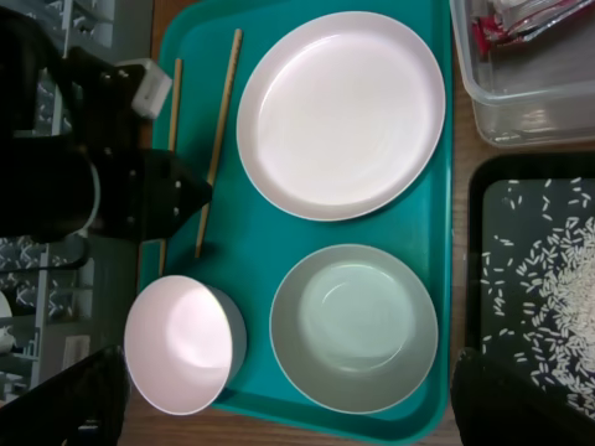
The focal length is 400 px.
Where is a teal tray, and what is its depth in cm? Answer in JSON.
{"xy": [259, 239], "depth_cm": 38.7}
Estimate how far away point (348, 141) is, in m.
0.357
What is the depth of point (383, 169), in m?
0.341
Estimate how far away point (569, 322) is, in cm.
27.7
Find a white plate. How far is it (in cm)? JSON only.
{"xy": [342, 105], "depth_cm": 36.3}
